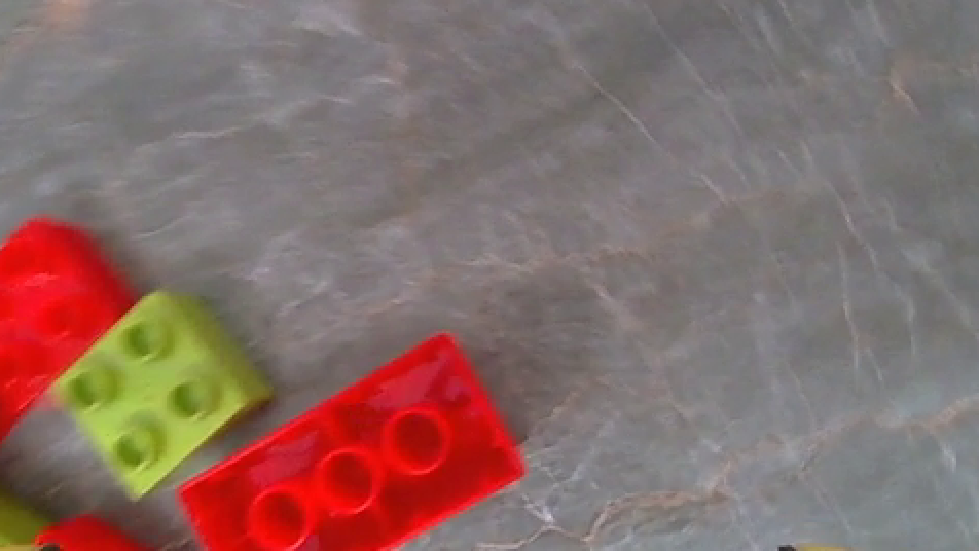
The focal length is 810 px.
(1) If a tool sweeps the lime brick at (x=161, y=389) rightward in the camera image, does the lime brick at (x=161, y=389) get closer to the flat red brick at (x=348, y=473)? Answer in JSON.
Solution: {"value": "yes"}
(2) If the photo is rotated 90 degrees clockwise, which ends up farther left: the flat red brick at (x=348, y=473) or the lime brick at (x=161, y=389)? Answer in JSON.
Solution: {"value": "the flat red brick"}
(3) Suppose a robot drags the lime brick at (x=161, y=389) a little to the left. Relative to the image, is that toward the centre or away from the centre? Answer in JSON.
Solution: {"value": "away from the centre"}
